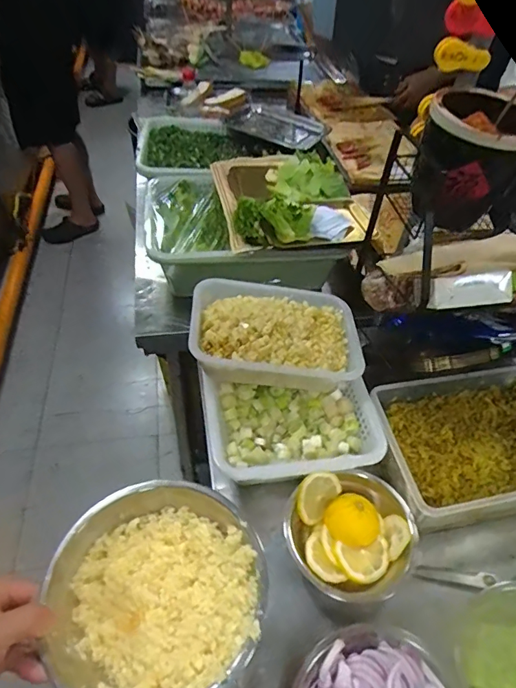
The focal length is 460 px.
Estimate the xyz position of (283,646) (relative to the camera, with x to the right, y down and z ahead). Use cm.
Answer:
(3.0, 34.9, 51.7)

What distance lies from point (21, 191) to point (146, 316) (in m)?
1.984

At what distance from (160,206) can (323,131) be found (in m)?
0.500

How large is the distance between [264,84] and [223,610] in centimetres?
157.7

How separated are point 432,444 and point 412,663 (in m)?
0.286

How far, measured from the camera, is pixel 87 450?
1.473 meters

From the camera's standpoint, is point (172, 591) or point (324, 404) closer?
point (172, 591)

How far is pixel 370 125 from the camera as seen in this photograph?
129.2cm

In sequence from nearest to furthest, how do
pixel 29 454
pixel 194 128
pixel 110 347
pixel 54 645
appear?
pixel 54 645, pixel 194 128, pixel 29 454, pixel 110 347

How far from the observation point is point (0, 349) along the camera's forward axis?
1553 millimetres

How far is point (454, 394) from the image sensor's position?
0.705 meters

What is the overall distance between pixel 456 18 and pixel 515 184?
0.233 meters

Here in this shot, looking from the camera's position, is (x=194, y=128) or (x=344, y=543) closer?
(x=344, y=543)

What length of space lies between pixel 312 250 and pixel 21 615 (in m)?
0.668

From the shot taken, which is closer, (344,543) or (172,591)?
(172,591)

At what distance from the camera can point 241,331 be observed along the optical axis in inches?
25.20

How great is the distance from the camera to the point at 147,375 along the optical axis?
171.1cm

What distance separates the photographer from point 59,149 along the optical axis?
219.4 centimetres

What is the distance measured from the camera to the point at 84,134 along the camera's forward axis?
2.160 metres

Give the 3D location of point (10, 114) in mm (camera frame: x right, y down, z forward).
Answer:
(-962, -890, 1838)

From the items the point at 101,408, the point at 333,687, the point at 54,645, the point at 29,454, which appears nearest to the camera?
the point at 54,645

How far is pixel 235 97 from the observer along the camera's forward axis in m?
1.506

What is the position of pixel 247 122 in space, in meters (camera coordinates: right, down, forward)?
(-0.027, -0.580, 1.221)
